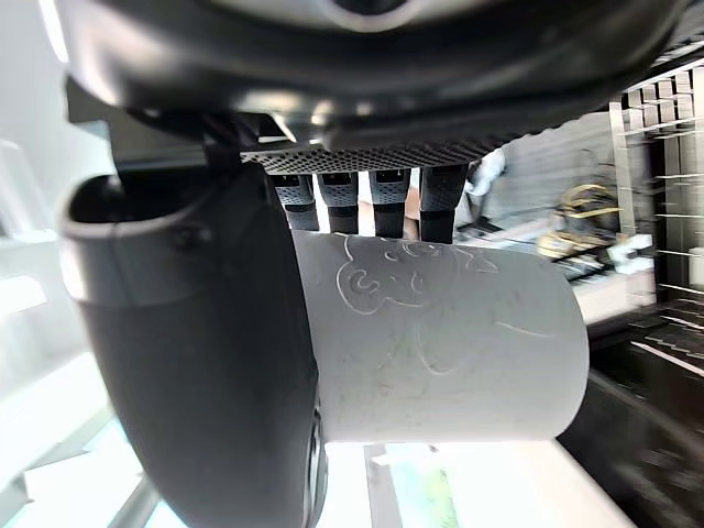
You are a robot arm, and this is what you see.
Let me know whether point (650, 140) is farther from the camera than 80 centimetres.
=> nope
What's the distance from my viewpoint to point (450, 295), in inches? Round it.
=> 4 inches from the camera.
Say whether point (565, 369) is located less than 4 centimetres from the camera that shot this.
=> nope
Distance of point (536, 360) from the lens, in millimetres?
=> Around 88 millimetres.
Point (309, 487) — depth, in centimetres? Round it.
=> About 7 centimetres from the camera.
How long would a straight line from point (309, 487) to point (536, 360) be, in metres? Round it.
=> roughly 0.06 metres
